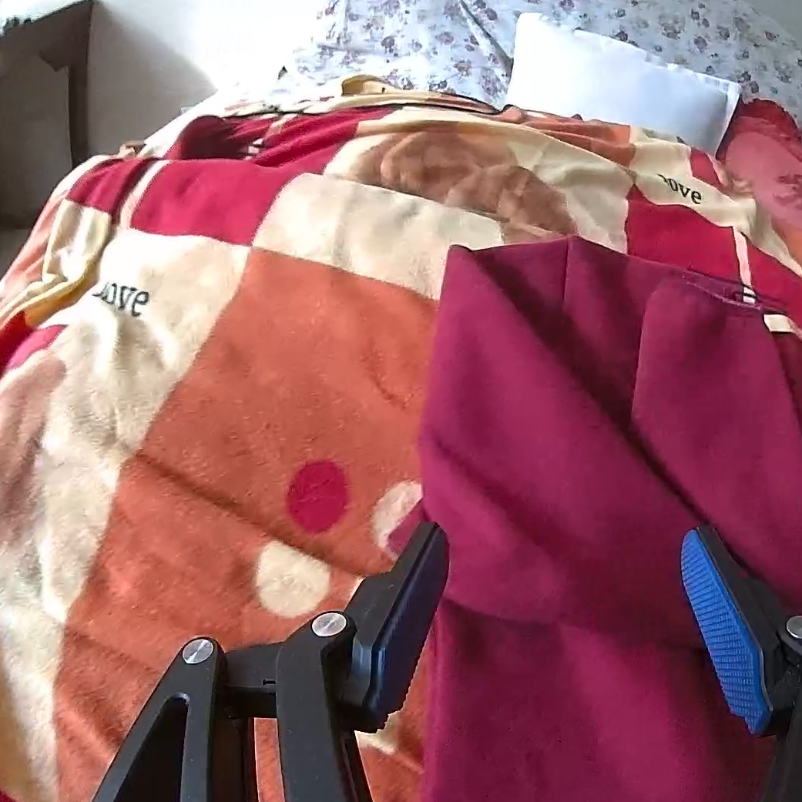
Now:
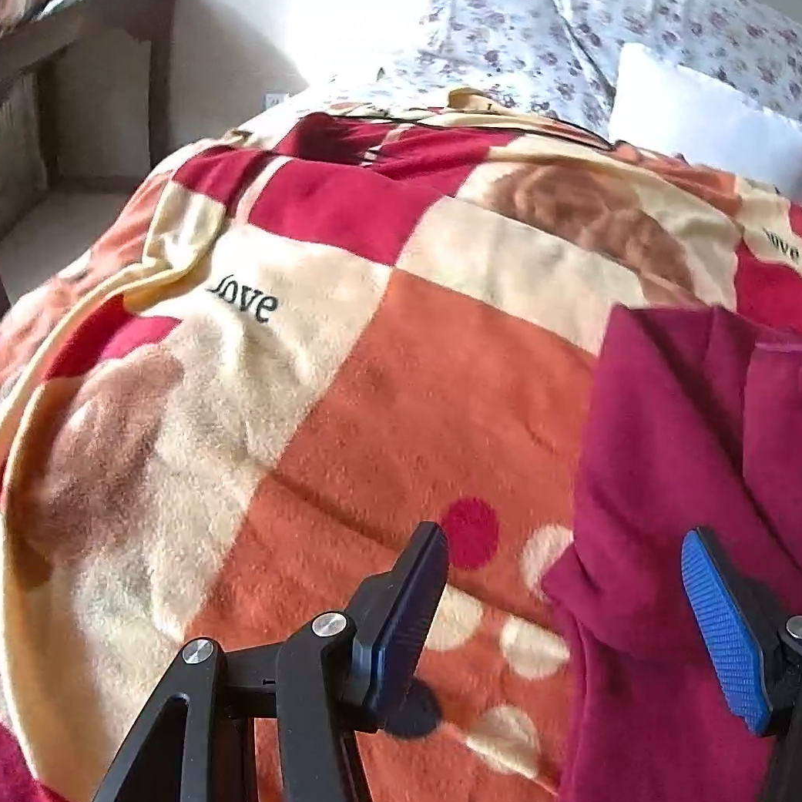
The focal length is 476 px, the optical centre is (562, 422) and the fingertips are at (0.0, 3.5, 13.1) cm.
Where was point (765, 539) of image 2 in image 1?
[660, 492]
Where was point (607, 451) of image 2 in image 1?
[448, 398]
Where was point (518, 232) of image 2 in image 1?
[373, 196]
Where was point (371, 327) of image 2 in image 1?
[230, 305]
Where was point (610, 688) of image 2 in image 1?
[466, 652]
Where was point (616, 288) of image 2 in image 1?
[473, 237]
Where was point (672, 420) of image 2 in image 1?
[525, 362]
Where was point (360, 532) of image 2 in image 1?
[214, 502]
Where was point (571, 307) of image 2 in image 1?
[421, 261]
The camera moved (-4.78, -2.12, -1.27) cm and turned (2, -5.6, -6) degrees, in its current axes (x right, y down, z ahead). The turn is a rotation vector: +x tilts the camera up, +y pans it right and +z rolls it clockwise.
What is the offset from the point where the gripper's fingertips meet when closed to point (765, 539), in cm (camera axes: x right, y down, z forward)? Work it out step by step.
Match in image 1: (660, 492)
Lens distortion: too large to triangulate
Estimated depth ≈ 20.5 cm
Right of the camera ≈ 9.6 cm
Down from the camera ≈ 5.5 cm
From the fingertips = (right, down, depth) − fingertips = (9.6, 5.5, 20.5) − (0.0, 3.5, 13.1) = (9.6, 2.0, 7.4) cm
If I closed now, would that point be between the fingertips? no
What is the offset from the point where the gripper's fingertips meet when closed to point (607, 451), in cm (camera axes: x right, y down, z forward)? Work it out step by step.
Match in image 1: (448, 398)
Lens distortion: small
With the camera's turn undone = (448, 398) rotated by (-2, 5.6, 6) degrees = (498, 406)
Disparity in x = 498 − 607 = -109 px
Pixels from centre = 498 − 562 = -64 px
Depth = (focal length × move right − pixels from centre × move ahead) ÷ disparity = (476 × (-4.78) − (-64) × (-1.27)) ÷ (-109) = (-2275.28 − 81.28) ÷ (-109) = -2356.56 ÷ (-109) = 21.6 cm
Right of the camera = (x − centre x) × depth ÷ focal length = (607 − 562) × 21.6 ÷ 476 = 2.0 cm
Down from the camera = (y − centre y) × depth ÷ focal length = (451 − 422) × 21.6 ÷ 476 = 1.3 cm
From the fingertips = (right, down, depth) − fingertips = (2.0, 1.3, 21.6) − (0.0, 3.5, 13.1) = (2.0, -2.2, 8.5) cm
If I closed now, would that point be between the fingertips? no
